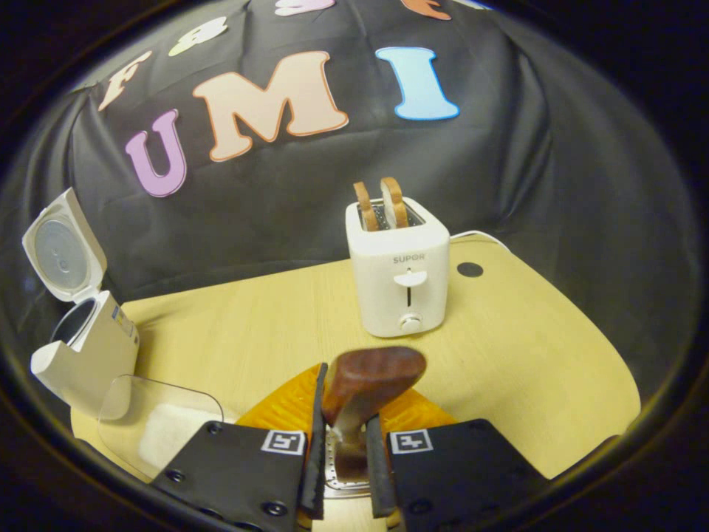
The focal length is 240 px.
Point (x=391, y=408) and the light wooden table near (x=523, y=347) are 28.3 centimeters apart.
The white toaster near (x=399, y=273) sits 26.9 centimeters from the camera.
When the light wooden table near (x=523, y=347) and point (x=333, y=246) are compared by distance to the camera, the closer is the light wooden table near (x=523, y=347).
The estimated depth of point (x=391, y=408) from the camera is 8.9 centimeters.
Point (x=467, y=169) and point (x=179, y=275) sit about 97.0 centimeters from each other.
